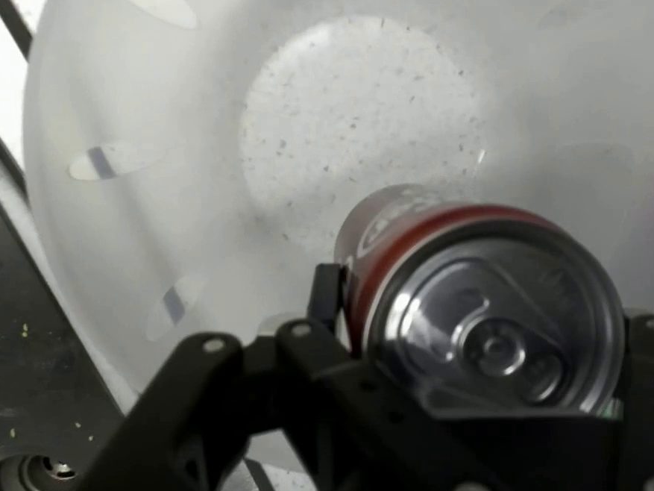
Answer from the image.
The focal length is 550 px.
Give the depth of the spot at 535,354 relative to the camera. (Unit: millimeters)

About 115 millimeters.

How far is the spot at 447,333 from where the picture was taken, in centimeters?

It's roughly 11.5 centimeters from the lens.

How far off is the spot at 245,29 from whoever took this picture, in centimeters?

The depth is 21.8 centimeters.

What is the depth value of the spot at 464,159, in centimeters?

Close to 23.8 centimeters.

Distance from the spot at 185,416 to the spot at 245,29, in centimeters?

About 16.9 centimeters, straight-line.

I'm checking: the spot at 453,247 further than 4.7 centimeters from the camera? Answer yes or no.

Yes.

